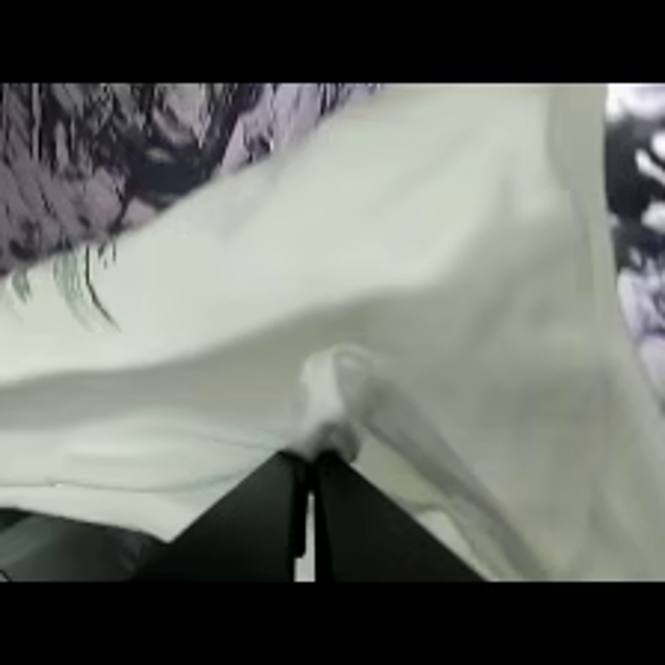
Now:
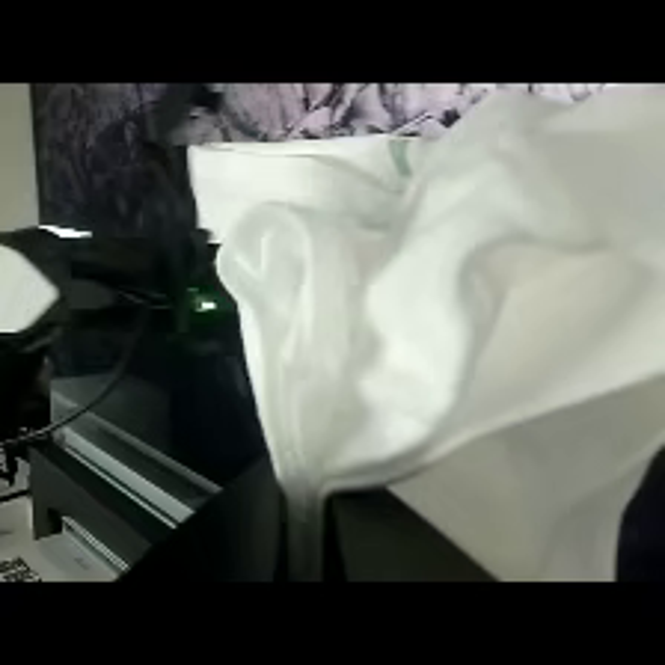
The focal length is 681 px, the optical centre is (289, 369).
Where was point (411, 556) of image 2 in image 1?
on the gripper
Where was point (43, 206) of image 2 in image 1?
out of view
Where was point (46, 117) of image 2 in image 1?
out of view
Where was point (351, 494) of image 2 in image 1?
on the gripper
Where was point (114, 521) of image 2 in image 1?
out of view
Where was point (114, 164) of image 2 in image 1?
out of view
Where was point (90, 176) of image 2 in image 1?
out of view
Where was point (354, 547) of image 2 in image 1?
on the gripper
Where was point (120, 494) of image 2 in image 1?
out of view
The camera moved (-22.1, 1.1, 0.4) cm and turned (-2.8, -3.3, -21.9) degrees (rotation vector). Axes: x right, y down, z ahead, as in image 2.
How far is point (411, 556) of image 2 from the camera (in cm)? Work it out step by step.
In image 1: it moves with the camera, so can't triangulate
Depth ≈ 10.5 cm
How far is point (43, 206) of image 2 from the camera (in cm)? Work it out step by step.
In image 1: out of view, so can't triangulate
Depth ≈ 98.1 cm
